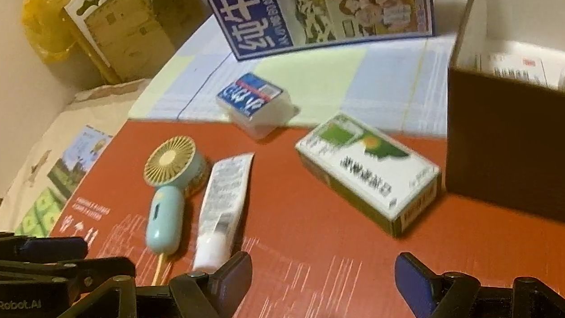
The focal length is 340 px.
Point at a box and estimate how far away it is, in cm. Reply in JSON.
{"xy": [380, 176], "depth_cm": 24.7}
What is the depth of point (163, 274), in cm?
27.3
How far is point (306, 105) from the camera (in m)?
0.36
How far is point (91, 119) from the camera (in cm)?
110.2
